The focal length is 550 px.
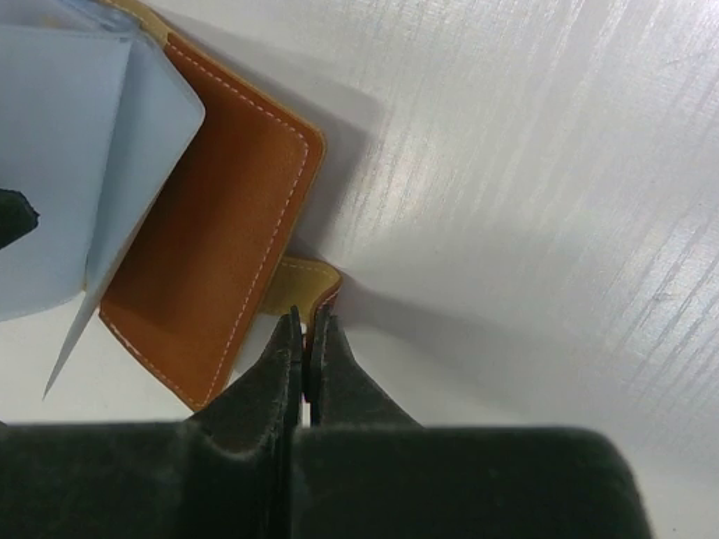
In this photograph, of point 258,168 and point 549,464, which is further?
point 258,168

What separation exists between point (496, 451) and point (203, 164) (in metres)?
0.141

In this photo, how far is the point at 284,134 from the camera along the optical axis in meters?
0.144

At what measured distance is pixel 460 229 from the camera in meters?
0.146

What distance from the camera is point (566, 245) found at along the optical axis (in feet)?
0.454

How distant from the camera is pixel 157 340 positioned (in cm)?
18.3

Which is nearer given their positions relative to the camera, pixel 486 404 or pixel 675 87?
pixel 675 87

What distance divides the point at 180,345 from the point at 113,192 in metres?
0.054

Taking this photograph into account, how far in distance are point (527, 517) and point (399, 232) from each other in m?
0.123

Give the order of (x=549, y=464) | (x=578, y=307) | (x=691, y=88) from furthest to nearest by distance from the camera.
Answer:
(x=578, y=307) → (x=691, y=88) → (x=549, y=464)

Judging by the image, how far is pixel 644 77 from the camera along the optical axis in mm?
120

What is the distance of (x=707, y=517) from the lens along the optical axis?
0.153 m

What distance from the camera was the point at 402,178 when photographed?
0.146 m

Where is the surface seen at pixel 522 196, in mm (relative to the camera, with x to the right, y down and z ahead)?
(40, -18, 138)

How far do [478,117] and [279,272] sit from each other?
2.83 inches

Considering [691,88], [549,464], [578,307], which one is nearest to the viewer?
[549,464]

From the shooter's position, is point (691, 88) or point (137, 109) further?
point (137, 109)

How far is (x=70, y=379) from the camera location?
22.5cm

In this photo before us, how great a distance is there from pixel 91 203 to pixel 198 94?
0.046 meters

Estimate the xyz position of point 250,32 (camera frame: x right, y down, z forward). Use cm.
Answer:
(-2.9, -6.4, 14.5)

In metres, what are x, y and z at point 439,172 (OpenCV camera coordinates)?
(0.020, -0.025, 0.142)

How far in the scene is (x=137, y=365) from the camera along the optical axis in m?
0.207

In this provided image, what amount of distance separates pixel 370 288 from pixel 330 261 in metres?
0.014
